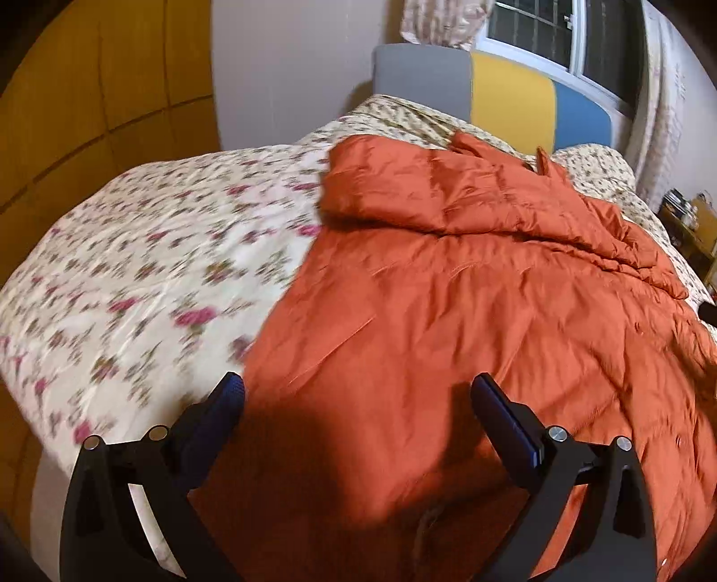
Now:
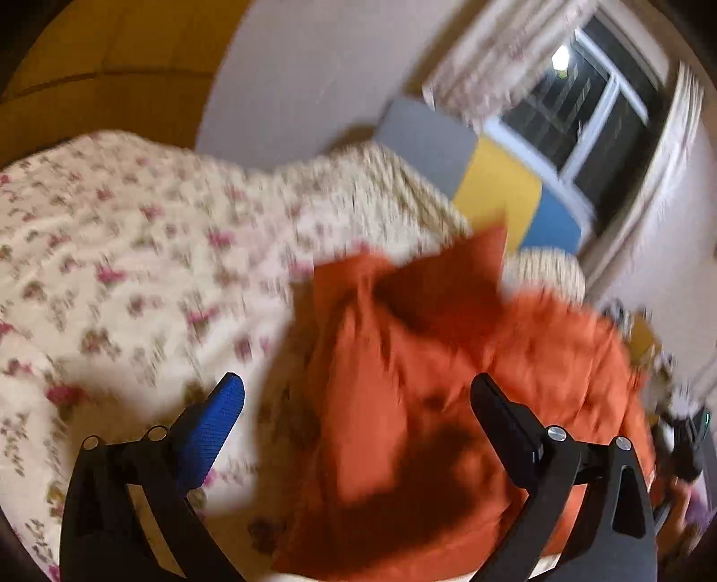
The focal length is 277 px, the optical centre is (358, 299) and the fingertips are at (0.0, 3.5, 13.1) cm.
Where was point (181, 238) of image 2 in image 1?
[208, 199]
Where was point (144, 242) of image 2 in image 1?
[179, 211]
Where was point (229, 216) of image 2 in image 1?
[246, 175]
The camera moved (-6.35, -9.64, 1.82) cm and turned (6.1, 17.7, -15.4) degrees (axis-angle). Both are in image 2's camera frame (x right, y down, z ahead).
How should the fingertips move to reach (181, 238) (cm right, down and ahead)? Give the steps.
In image 1: (208, 199)
Lens distortion: too large to triangulate
Estimated depth ≈ 22.6 cm
Right of the camera ≈ -17.3 cm
Down from the camera ≈ -6.0 cm
From the fingertips = (right, down, depth) − fingertips = (-17.3, -6.0, 22.6) − (0.0, 3.5, 13.1) = (-17.3, -9.5, 9.5) cm
Is that point where the fingertips would close? no
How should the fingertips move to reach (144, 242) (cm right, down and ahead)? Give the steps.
In image 1: (179, 211)
Lens distortion: too large to triangulate
Estimated depth ≈ 20.0 cm
Right of the camera ≈ -20.2 cm
Down from the camera ≈ -5.4 cm
From the fingertips = (right, down, depth) − fingertips = (-20.2, -5.4, 20.0) − (0.0, 3.5, 13.1) = (-20.2, -8.9, 6.9) cm
Is that point where the fingertips would close? no
